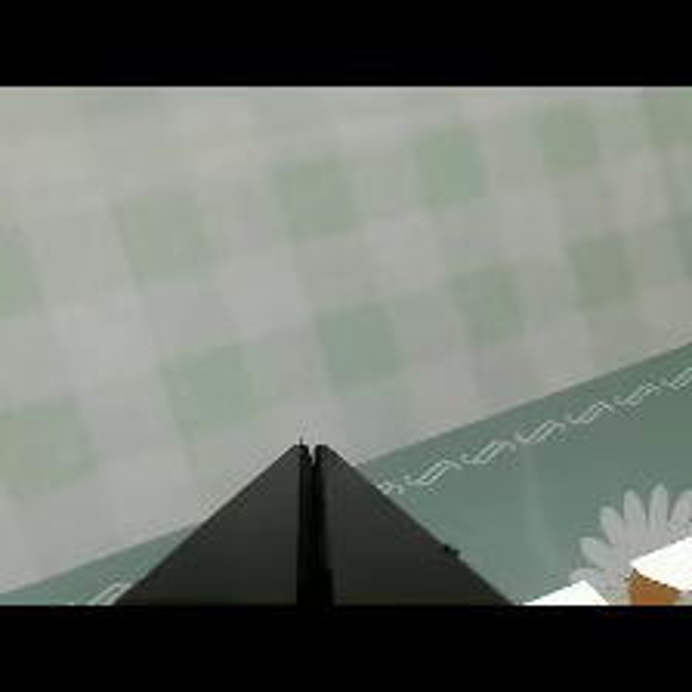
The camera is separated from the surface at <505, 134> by 40.4 cm.
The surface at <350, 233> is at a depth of 37.4 cm.
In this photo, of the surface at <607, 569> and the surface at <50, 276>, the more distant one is the surface at <607, 569>.
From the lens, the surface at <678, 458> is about 44.2 cm away.
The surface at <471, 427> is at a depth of 39.7 cm.
